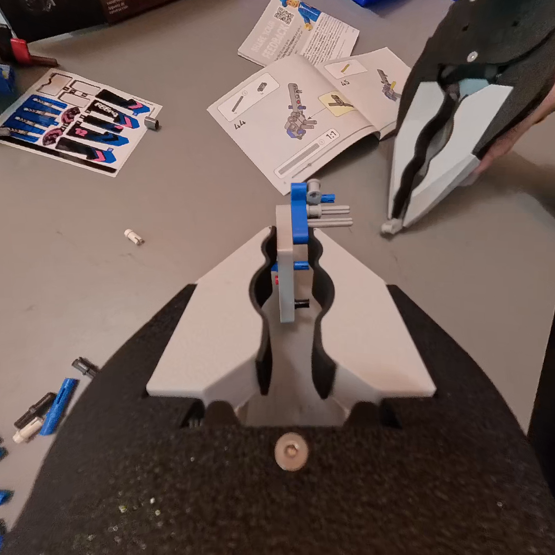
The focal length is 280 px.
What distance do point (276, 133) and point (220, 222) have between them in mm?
93

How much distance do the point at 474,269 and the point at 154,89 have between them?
30.5cm

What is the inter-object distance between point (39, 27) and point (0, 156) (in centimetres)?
11.9

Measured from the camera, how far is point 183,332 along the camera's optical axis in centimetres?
8.1

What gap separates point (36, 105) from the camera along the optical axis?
0.201 m

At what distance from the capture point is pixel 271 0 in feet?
0.948

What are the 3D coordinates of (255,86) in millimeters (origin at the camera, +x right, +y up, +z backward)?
(-17, 164, -229)

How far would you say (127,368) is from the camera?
0.072 metres

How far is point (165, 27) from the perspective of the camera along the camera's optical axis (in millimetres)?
258

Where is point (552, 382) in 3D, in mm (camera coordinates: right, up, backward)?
(210, -79, -204)

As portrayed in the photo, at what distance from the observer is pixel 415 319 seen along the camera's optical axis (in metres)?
0.081

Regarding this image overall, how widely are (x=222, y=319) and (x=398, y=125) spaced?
0.212 metres

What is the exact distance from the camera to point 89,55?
0.228 meters

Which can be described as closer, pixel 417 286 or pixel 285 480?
pixel 285 480

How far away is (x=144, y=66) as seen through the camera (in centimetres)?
23.5

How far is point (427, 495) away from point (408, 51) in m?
0.455

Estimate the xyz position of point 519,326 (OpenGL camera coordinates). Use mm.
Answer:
(191, -37, -209)

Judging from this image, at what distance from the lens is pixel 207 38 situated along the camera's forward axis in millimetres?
263

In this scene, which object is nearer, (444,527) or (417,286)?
(444,527)

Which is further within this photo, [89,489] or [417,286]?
[417,286]

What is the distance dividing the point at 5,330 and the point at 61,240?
54 millimetres
